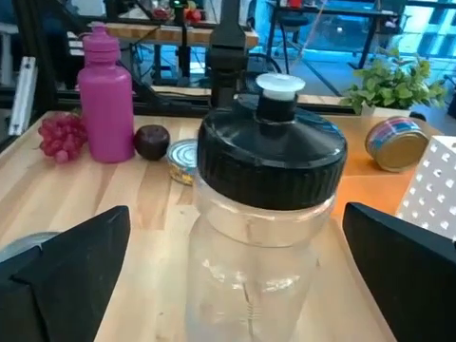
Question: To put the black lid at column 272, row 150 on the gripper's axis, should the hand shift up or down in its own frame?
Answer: up

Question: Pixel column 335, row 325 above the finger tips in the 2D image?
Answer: no

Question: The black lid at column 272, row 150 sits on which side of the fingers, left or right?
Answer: right

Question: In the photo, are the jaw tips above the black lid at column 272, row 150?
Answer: no

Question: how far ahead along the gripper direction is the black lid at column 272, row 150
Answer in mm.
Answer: 17

